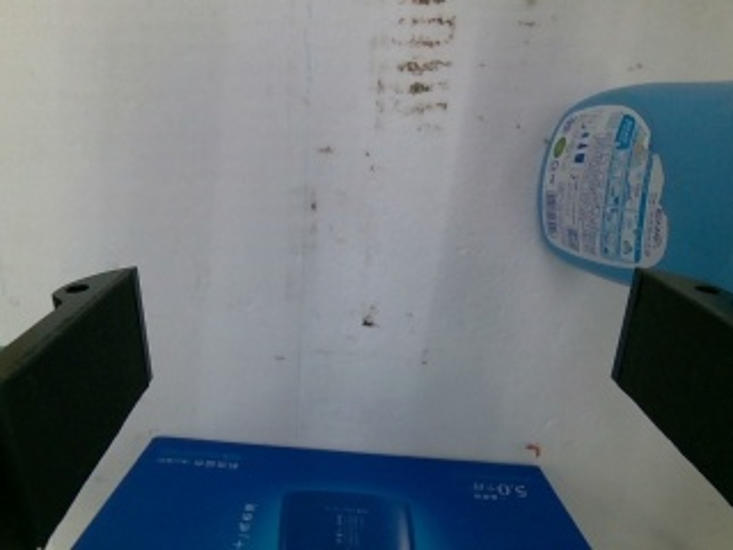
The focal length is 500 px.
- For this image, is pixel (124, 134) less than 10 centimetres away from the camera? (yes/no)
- No
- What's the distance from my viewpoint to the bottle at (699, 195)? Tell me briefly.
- 16.3 centimetres from the camera.
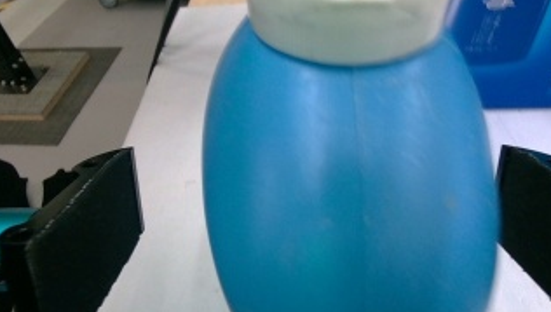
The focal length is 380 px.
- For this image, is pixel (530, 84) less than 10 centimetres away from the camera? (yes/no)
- No
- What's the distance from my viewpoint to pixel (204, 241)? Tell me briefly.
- 23.7 centimetres from the camera.
